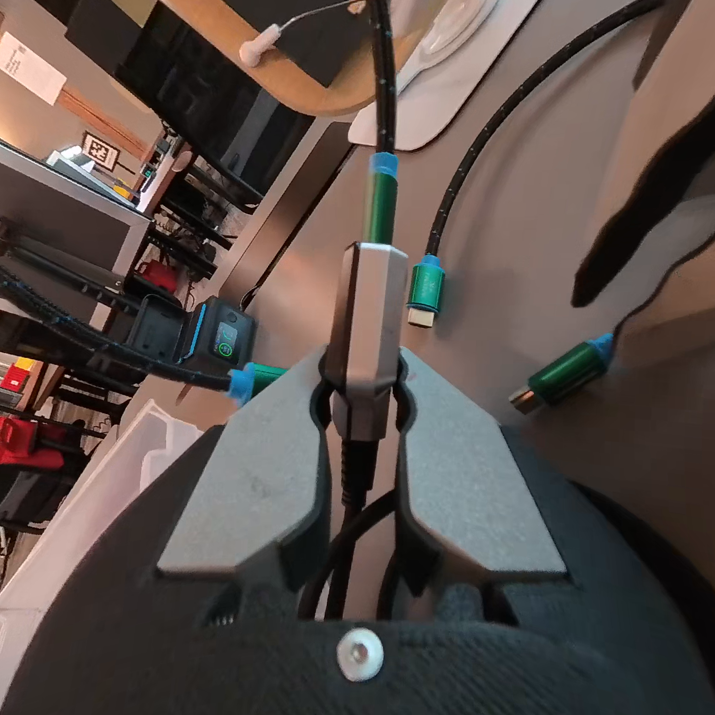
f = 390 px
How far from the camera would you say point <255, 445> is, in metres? 0.087 m.
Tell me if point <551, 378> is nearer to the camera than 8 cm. No.
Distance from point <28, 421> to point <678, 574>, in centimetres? 273.7 cm.
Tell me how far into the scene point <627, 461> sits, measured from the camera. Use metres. 0.130 m.
